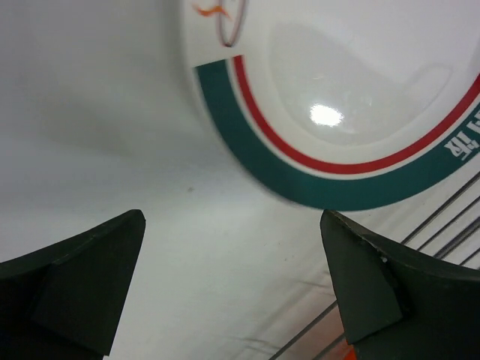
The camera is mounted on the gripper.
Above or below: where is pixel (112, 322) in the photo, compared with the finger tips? Pixel (112, 322) appears below the finger tips in the photo.
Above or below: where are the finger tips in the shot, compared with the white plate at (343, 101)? In the shot, the finger tips are below the white plate at (343, 101).
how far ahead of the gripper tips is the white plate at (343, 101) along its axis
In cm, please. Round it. Approximately 6 centimeters.
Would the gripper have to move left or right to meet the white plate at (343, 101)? Hmm, right.
